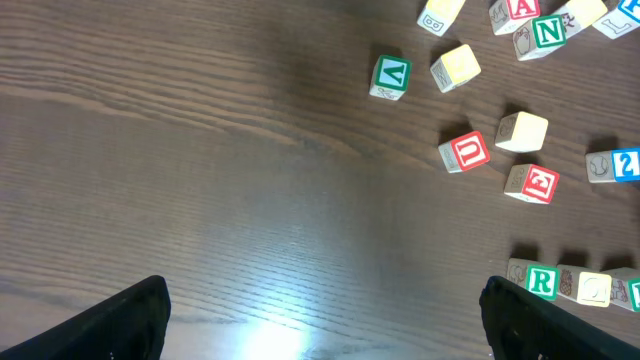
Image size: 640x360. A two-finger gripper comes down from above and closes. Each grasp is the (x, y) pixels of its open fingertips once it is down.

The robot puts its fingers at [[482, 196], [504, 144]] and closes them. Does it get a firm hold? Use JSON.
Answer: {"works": false, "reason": "misses"}

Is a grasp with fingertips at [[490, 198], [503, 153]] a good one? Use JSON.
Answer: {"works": false, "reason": "slips"}

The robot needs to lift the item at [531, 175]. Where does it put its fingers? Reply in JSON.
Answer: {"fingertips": [[489, 170], [559, 196]]}

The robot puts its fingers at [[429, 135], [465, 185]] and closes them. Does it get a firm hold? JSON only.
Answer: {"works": true}

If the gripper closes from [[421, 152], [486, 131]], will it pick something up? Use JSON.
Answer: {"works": true}

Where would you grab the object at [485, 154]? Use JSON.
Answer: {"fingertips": [[425, 161], [491, 146]]}

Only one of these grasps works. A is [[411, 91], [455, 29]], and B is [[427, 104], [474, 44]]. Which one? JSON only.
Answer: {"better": "B", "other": "slips"}

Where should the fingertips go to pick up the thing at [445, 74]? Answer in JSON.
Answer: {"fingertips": [[423, 54], [477, 91]]}

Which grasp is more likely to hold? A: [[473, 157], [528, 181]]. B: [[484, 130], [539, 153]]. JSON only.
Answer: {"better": "B", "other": "misses"}

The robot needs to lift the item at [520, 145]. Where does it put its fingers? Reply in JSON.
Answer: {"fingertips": [[484, 118], [547, 139]]}

